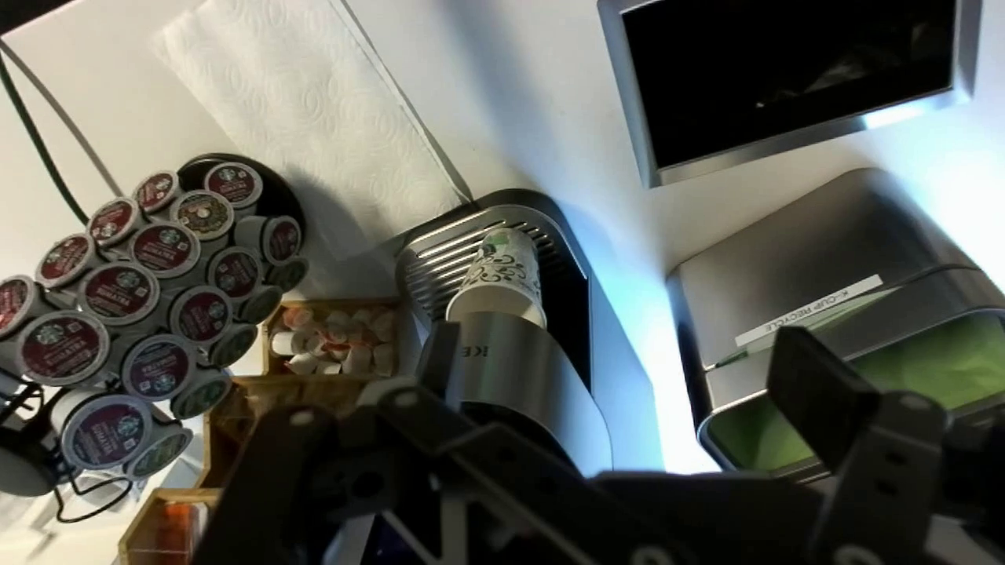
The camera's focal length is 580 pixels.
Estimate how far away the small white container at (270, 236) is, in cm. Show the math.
Real size ~ 4.4 cm
Edges: (268, 217), (268, 263)
Size in the image = 263 - 217 = 46 px
Distance from the camera = focal length * real size / size in the image = 580 * 4.4 / 46 = 55.5 cm
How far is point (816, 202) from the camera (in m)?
0.543
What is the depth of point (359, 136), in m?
0.565
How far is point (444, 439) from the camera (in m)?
0.099
